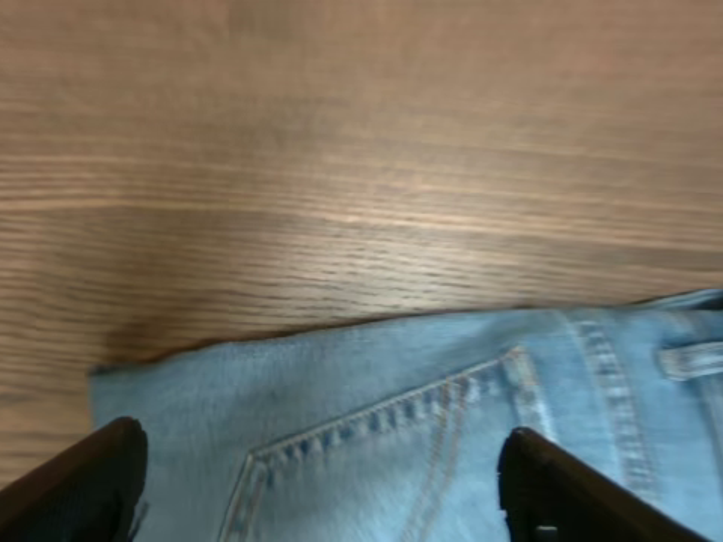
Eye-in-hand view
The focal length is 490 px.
The off-center distance of the denim from the gripper centerline is 0.1 cm to the right.
Ignoring sideways offset, the denim is ahead of the fingertips along the gripper's pointing direction by 8.6 cm.
